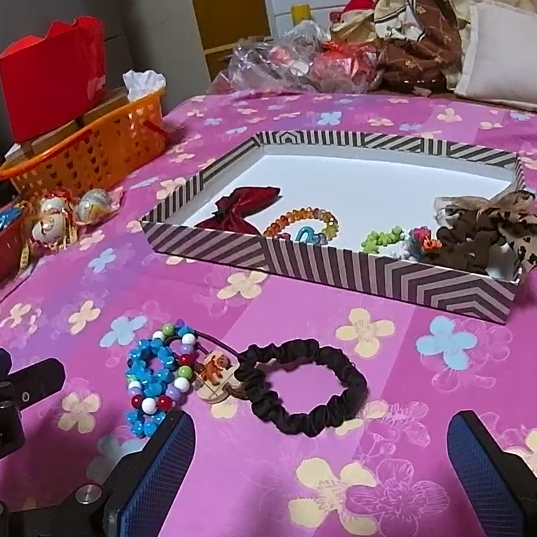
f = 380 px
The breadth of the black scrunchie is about 6 centimeters.
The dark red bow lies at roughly 36 centimeters from the camera.
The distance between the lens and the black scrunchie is 19 centimeters.
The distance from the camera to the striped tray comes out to 23 centimeters.
